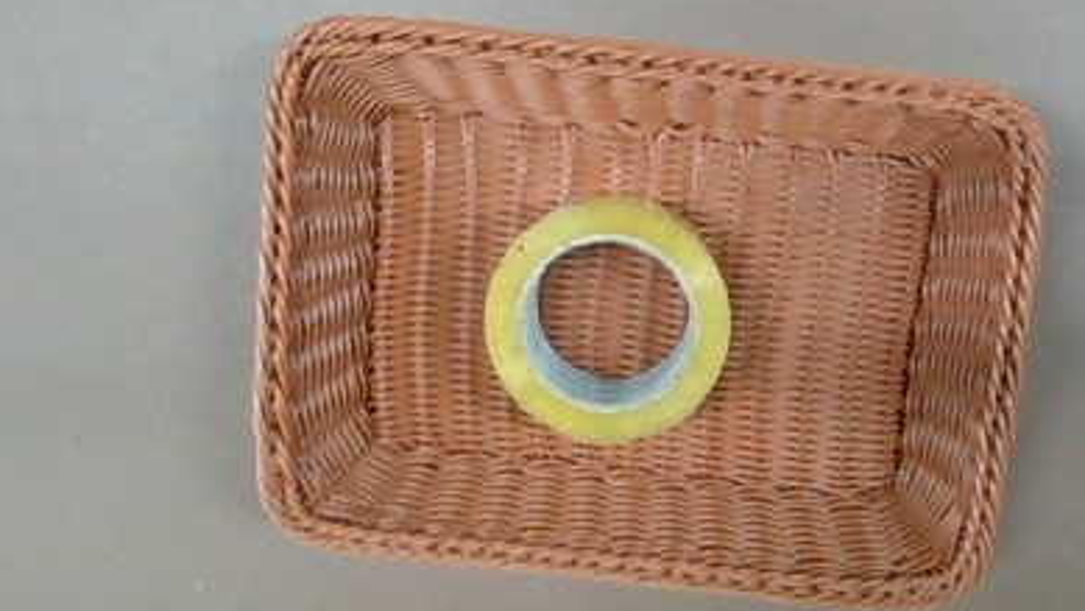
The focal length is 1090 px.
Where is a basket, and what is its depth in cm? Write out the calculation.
Position in the image: (863, 202)
Edges: (263, 272), (1023, 355)
Span in the image = sqrt((1023 - 263)^2 + (355 - 272)^2) = 765 px
Actual span: about 34.5 cm
Distance from the camera = focal length * actual span / span in the image = 1090 * 34.5 / 765 = 49.2 cm
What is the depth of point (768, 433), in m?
0.554
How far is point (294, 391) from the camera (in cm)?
50.8
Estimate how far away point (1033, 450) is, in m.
0.557
